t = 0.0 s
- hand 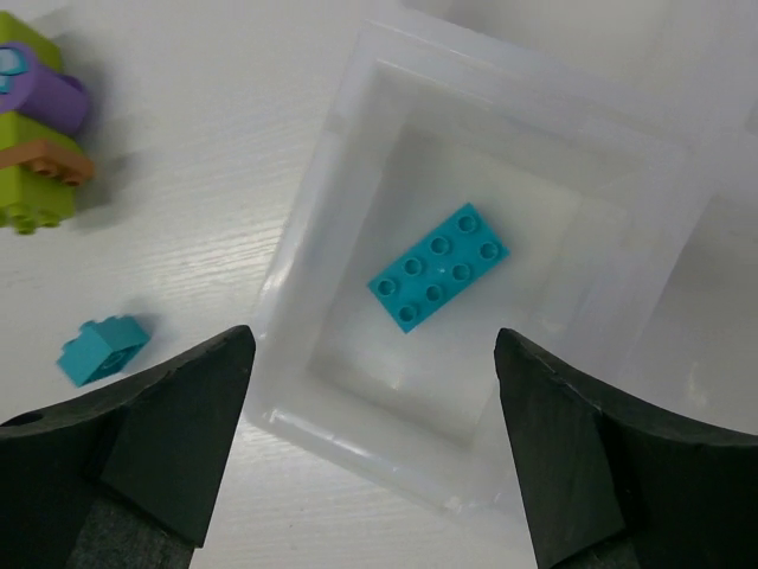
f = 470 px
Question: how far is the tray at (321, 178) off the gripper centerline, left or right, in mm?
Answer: 20 millimeters to the left

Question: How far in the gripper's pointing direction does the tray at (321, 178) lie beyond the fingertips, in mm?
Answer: 56 millimeters

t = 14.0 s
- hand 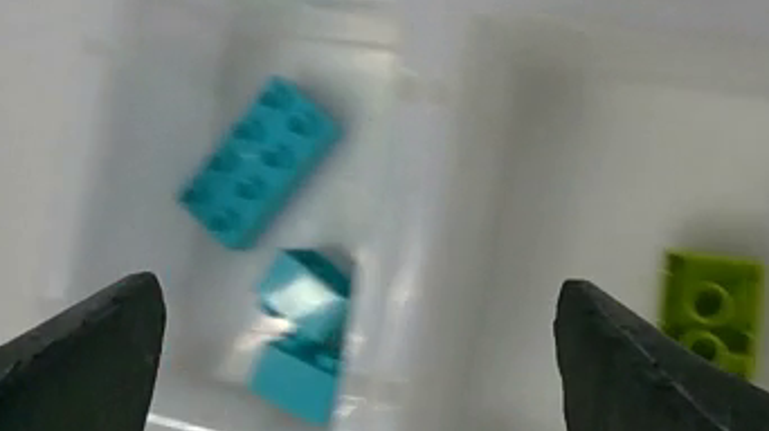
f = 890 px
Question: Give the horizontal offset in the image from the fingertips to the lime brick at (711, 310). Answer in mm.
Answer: 109 millimeters to the right

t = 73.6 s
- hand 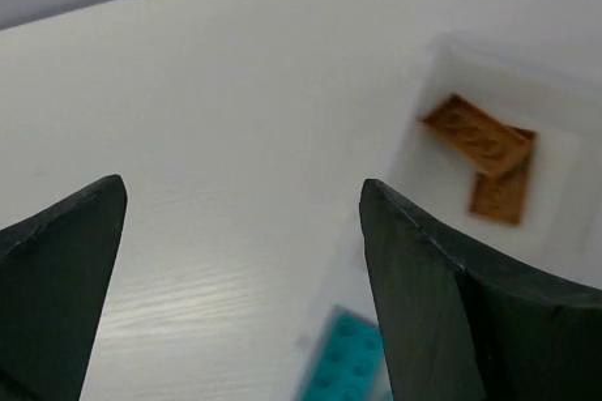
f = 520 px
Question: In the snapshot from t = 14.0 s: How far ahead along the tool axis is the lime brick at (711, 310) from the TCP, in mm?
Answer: 70 millimeters

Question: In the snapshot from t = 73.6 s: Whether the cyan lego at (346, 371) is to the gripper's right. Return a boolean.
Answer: true

